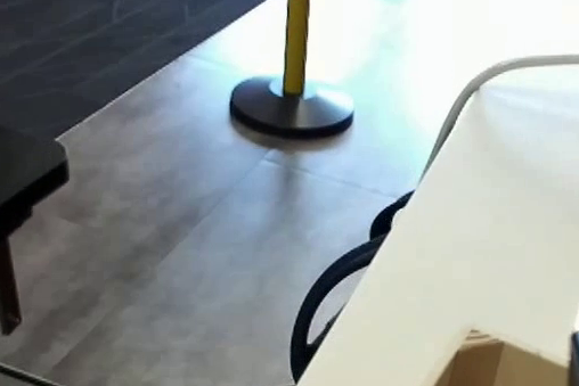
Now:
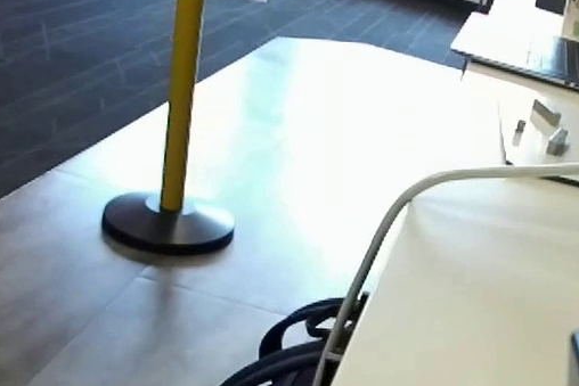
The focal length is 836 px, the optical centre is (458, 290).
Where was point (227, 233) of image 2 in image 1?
[347, 117]
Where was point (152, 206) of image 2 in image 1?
[275, 90]
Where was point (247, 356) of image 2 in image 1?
[360, 238]
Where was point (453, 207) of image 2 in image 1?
[522, 96]
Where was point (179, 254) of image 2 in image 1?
[301, 137]
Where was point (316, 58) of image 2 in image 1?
out of view
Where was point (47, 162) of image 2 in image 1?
[180, 46]
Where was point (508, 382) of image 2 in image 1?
[543, 275]
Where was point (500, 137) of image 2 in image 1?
out of view
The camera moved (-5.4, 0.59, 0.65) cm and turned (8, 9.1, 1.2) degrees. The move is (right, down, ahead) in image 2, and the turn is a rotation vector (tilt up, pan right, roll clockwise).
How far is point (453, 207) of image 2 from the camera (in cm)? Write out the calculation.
Same point in image 1: (522, 96)
Lens distortion: small
With the camera's turn undone = (522, 96) rotated by (-8, -9.1, -1.2) degrees = (386, 216)
Parallax in x = 386 - 453 = -67 px
Pixels from centre = 386 - 458 = -72 px
Depth = (focal length · move right - pixels from centre · move ahead) / parallax = (836 · (-5.4) - (-72) · 0.65) / (-67) = (-4514.4 - (-46.8)) / (-67) = -4467.6 / (-67) = 66.7 cm
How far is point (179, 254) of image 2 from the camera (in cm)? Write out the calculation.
Same point in image 1: (301, 137)
Lens distortion: small
With the camera's turn undone = (301, 137) rotated by (-8, -9.1, -1.2) degrees = (159, 256)
Parallax in x = 159 - 179 = -20 px
Pixels from centre = 159 - 458 = -299 px
Depth = (focal length · move right - pixels from centre · move ahead) / parallax = (836 · (-5.4) - (-299) · 0.65) / (-20) = (-4514.4 - (-194.35)) / (-20) = -4320.05 / (-20) = 216.0 cm
